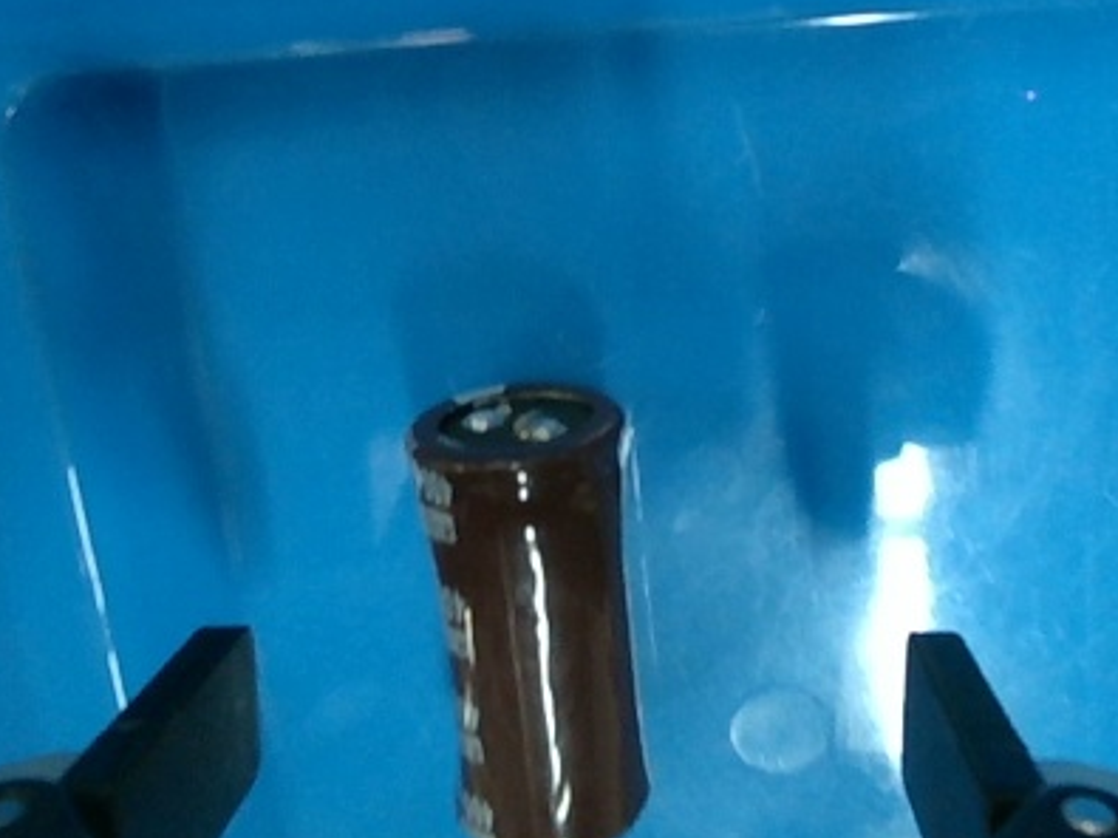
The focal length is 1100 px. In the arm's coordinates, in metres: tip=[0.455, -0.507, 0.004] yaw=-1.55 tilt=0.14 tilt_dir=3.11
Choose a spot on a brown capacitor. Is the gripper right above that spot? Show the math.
Brown capacitor: pixel (533, 621)
Spot straight below the gripper: (579, 693)
Gap right in the picture ≈ -0.004 m
Gap up in the picture ≈ 0.022 m
Picture right, in the arm's axes = (cos(yaw), sin(yaw)) = (cos(-1.55), sin(-1.55)) = (0.021, -1.000)
Picture up, in the arm's axes = (-sin(yaw), cos(yaw)) = (1.000, 0.021)
Move = gap right × picture right + gap up × picture up = -0.004 × (0.021, -1.000) + 0.022 × (1.000, 0.021) = (0.022, 0.004) m
Target = tip + move = (0.455, -0.507) + (0.022, 0.004) = (0.477, -0.503) m
Length of the move = √(0.022² + 0.004²) = 0.022 m
Lined up (within 0.02 m)? 0.022 ≥ 0.02, so no
